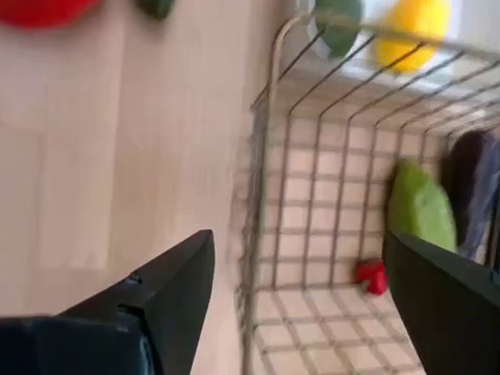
Question: Does hugging the right side of the frame give less or more clearance from the green cucumber than hugging the left side?
Answer: less

Question: If this photo were rotated 90 degrees counterclockwise, would the red chilli end up above or below the eggplant?
Answer: below

Question: From the camera's view, which side of the eggplant should I push, right or left, to slide it toward the red chilli?
Answer: right

Question: Reading the picture downward from its upper edge, which comes last, the green cucumber or the red chilli?
Answer: the red chilli

Question: To get closer to the green cucumber, which way should the gripper slide sideways in the camera's view, right or left?
Answer: right

